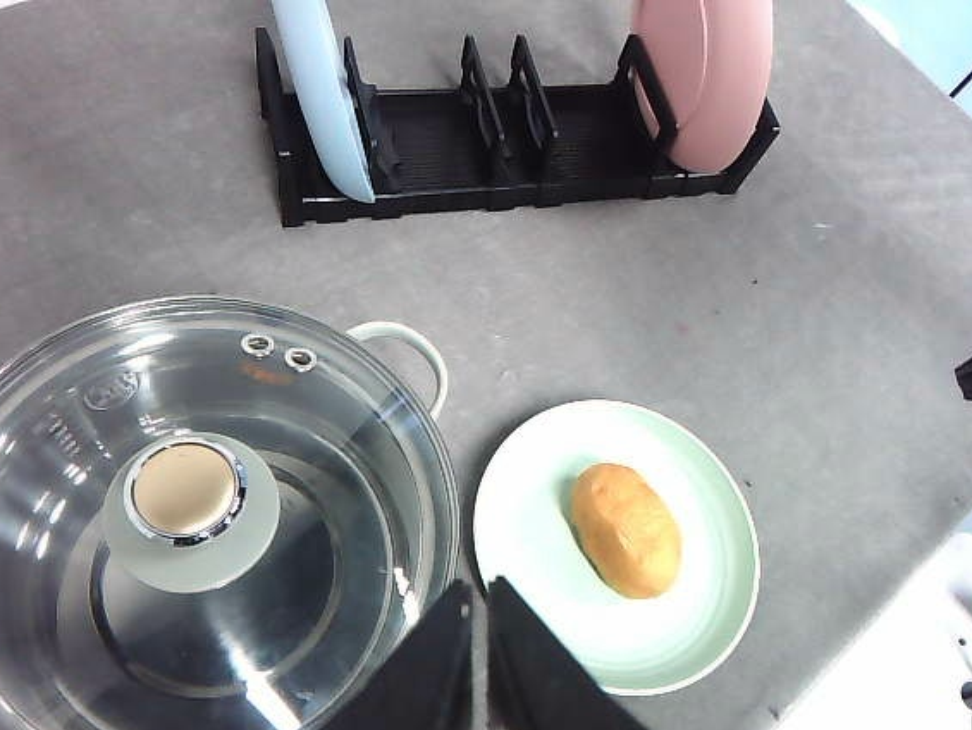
Can you estimate how wide the potato at [623, 531] actually is (centimetres)? Digits only.
6.6
closer one? the potato at [623, 531] / the steamer at [176, 553]
steamer
From this vantage point, how far off is the green plate at [520, 515] (centimetres)? Digits only.
55.1
What would the potato at [623, 531] measure tip to tip (centimetres)? Digits only.
9.7
